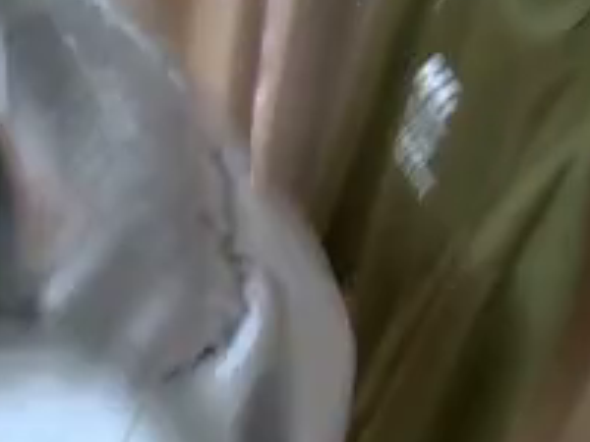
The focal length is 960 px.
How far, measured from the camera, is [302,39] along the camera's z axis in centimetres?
80.3

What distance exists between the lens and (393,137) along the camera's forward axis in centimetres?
59.5

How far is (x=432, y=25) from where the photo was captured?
559 millimetres

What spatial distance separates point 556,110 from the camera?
35.5cm

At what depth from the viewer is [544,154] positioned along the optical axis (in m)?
0.350
